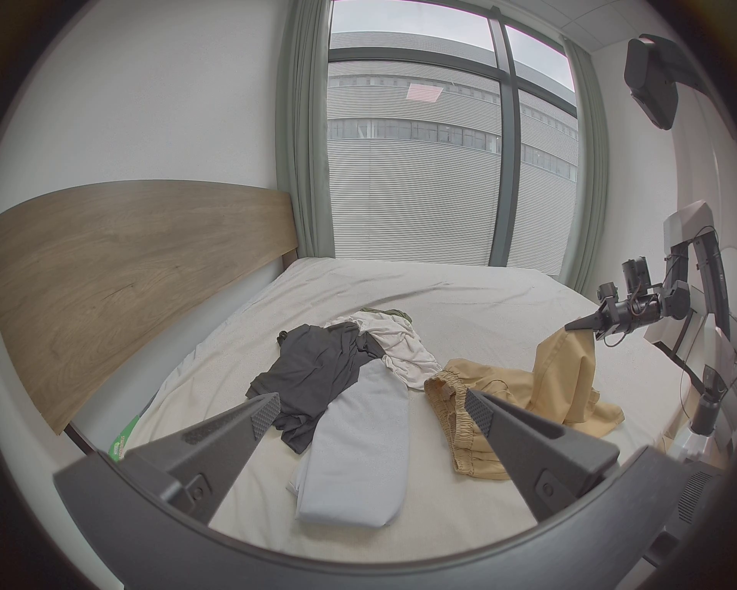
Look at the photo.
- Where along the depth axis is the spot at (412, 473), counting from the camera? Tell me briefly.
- Roughly 24.2 cm from the viewpoint.
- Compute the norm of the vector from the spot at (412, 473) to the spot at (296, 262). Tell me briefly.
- Best guess: 127.3 cm.
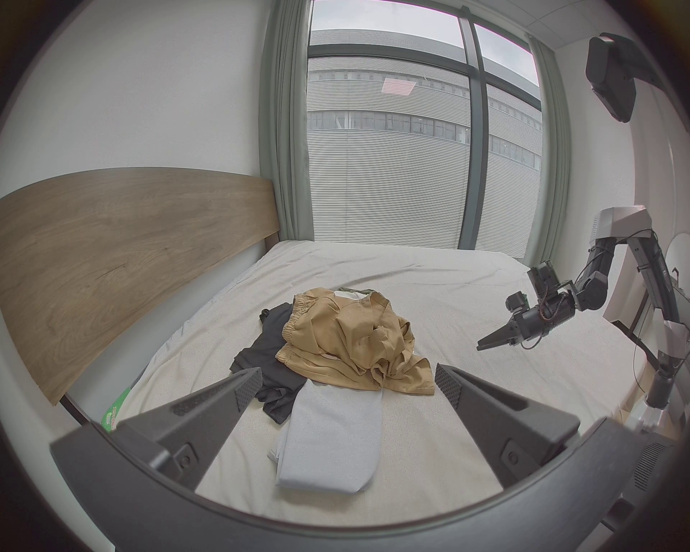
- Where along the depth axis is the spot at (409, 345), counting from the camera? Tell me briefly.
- Roughly 41.1 cm from the viewpoint.
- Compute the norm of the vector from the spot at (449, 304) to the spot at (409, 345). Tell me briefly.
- Best guess: 33.4 cm.
